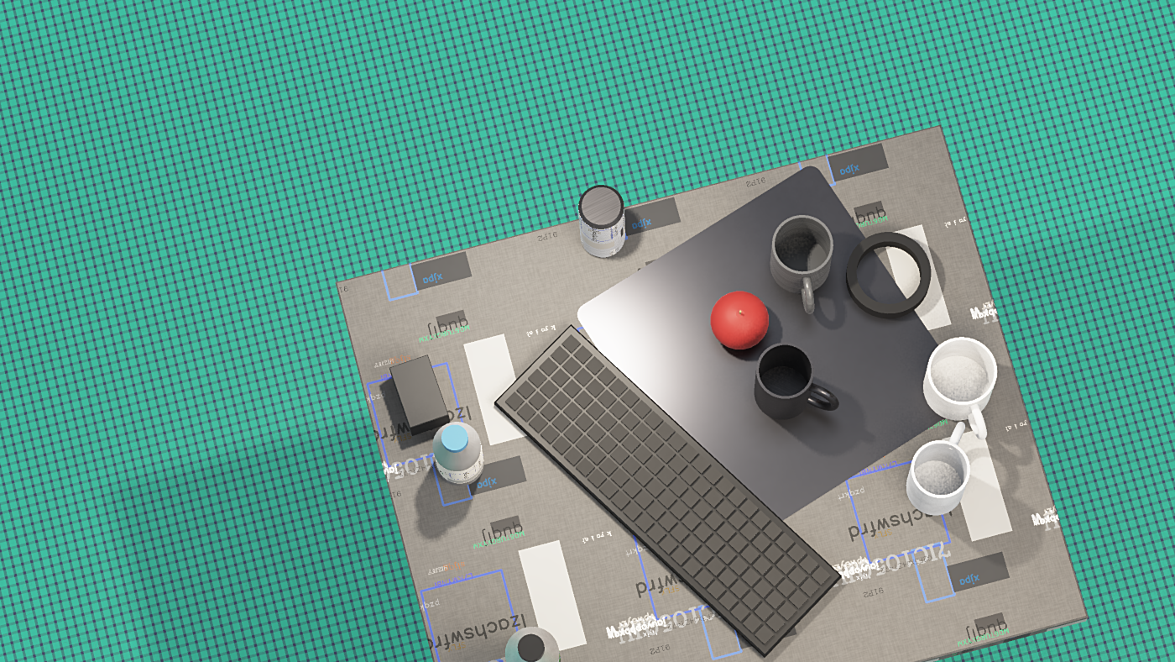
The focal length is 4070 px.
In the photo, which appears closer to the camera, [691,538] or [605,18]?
[691,538]

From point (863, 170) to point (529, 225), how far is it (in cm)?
103.3

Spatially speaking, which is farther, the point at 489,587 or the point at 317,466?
the point at 317,466

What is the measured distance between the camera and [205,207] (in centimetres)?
578.1

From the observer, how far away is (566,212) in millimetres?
5769

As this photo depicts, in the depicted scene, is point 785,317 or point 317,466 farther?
point 317,466

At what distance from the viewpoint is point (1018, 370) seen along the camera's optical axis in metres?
5.702

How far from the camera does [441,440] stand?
4629 millimetres

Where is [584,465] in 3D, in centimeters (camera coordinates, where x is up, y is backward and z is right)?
(-15.6, -472.0, -0.3)

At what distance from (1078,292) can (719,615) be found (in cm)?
123.3

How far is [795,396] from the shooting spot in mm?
4641

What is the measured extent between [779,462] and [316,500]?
1.120 metres

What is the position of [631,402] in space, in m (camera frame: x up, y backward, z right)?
(-0.084, -4.737, 0.051)

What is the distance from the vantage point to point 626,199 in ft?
18.939

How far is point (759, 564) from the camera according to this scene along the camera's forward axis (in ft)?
15.381

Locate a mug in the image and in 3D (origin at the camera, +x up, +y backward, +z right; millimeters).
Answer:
[961,381], at (-59, -4749, 437)

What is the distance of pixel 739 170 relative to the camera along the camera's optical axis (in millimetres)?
5780

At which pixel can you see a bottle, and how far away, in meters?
(458,454), 4.623 meters

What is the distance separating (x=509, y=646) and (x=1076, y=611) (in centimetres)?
66.0
